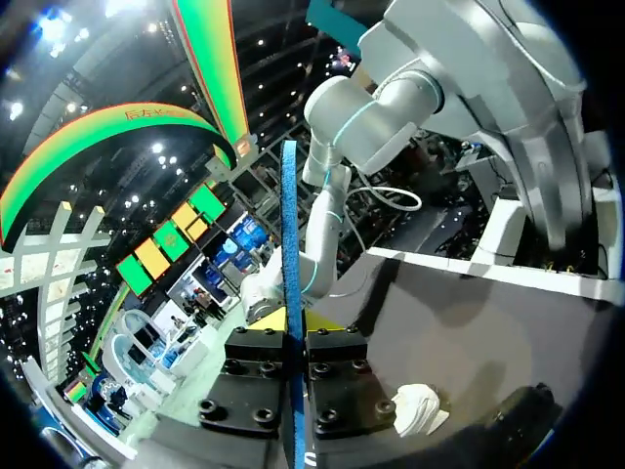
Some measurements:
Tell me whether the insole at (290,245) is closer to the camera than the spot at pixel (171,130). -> yes
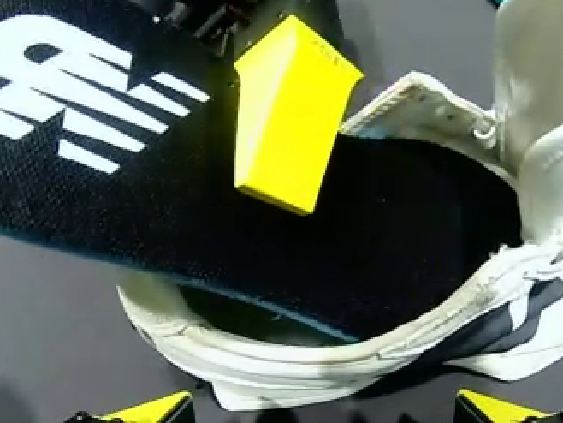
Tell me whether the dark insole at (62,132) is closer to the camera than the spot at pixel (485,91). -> yes
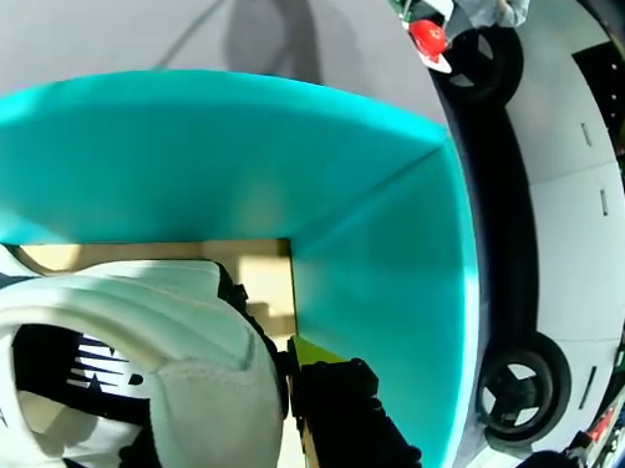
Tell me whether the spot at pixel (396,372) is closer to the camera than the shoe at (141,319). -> no
